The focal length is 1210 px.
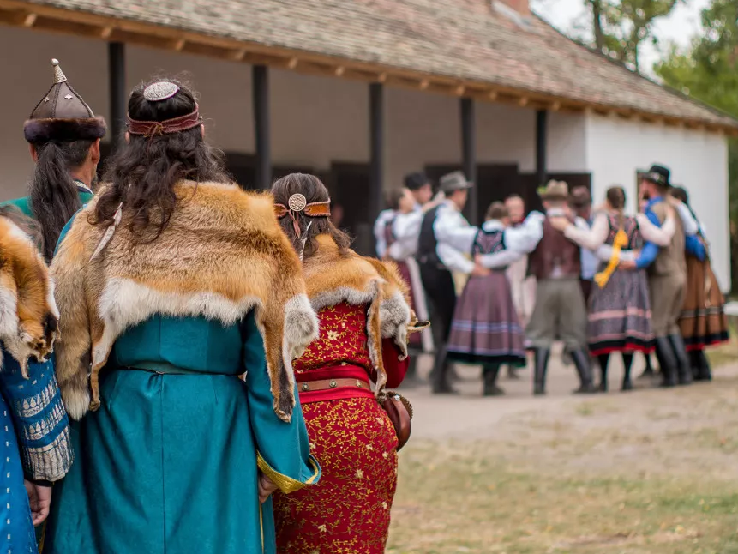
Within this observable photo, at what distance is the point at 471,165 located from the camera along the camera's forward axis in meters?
15.4

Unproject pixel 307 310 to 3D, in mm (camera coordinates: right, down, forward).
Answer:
(-156, 83, 3061)

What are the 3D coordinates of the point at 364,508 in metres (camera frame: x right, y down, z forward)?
(-0.01, 0.70, 3.68)

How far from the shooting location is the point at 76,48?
1288 centimetres

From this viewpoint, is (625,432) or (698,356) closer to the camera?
(625,432)

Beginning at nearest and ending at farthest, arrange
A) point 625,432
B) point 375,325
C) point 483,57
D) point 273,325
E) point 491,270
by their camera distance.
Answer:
1. point 273,325
2. point 375,325
3. point 625,432
4. point 491,270
5. point 483,57

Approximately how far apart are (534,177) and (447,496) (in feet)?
35.7

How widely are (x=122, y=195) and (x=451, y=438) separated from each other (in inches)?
229

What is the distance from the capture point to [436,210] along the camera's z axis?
11137 mm

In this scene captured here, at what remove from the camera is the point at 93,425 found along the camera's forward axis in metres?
3.04

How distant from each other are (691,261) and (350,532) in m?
8.67

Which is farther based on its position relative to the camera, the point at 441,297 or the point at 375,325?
the point at 441,297

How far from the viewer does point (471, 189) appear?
50.9ft

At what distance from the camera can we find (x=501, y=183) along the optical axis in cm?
1754

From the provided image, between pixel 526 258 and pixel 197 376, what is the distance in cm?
955

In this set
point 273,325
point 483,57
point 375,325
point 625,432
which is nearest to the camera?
point 273,325

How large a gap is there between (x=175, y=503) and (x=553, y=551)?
9.70ft

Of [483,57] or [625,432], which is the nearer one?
[625,432]

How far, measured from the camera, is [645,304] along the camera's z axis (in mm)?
11015

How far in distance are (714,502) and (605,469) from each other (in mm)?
1065

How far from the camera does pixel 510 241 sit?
34.7ft

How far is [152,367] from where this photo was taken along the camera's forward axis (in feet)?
9.83

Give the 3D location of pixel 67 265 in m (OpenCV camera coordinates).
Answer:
(-0.75, -0.03, 3.01)
